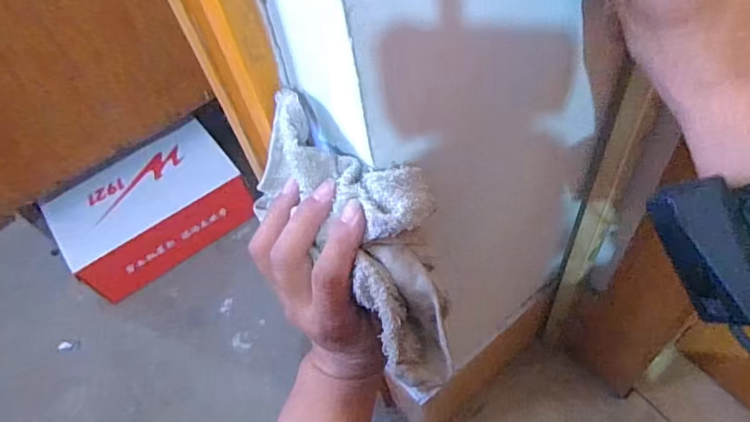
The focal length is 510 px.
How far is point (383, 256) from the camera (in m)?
0.257
